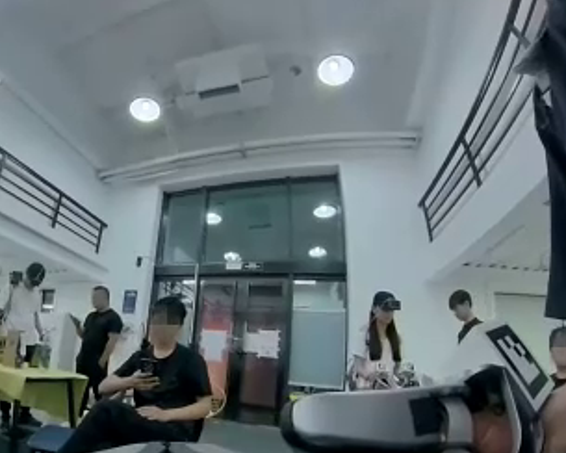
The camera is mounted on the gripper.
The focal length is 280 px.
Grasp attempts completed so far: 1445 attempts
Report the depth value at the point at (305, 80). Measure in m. 5.00 m
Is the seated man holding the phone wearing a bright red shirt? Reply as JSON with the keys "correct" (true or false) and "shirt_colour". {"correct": false, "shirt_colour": "black"}
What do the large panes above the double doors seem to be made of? Glass
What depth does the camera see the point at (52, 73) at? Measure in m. 3.69 m
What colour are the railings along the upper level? The railings are black.
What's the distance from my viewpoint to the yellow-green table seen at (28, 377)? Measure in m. 0.96 m
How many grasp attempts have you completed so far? I have completed 1445 grasp attempts so far.
